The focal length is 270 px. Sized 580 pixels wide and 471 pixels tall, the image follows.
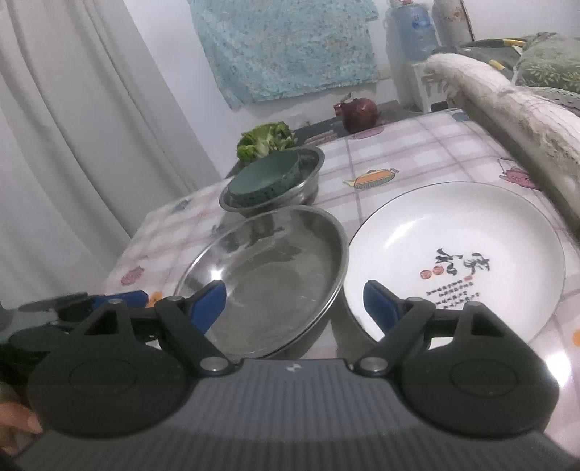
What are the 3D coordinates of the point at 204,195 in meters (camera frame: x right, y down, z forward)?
(-0.201, -0.059, 0.586)

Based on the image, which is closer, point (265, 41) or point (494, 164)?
point (494, 164)

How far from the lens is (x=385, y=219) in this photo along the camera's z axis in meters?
0.24

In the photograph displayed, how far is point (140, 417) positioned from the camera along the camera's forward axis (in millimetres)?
34

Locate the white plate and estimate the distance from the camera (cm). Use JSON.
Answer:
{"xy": [457, 261], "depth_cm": 19.5}

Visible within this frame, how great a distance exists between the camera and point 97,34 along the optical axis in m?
1.10

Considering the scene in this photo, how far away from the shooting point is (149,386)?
0.142 feet

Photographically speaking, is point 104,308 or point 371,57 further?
point 371,57

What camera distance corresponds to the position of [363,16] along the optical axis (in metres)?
1.45

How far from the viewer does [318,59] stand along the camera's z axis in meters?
1.72

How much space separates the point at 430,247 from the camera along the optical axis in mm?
218

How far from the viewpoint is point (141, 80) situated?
4.626ft

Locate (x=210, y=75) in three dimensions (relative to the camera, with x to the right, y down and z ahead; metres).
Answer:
(-0.675, -1.171, 1.881)

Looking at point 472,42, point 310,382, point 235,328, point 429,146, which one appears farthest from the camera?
point 472,42

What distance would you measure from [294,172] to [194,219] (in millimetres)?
258

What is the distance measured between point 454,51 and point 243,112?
1.82m

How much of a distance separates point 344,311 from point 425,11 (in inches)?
74.51

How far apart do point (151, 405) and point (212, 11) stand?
7.685ft
